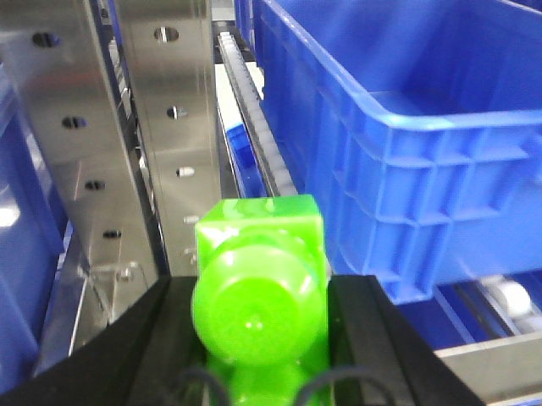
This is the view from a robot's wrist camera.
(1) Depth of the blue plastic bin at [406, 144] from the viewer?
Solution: I'd say 24.9 cm.
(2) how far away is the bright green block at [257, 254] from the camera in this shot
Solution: Somewhere near 9.0 cm.
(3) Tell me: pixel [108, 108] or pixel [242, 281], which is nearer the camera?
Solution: Pixel [242, 281] is closest.
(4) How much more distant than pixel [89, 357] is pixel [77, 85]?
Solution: 15.4 cm behind.
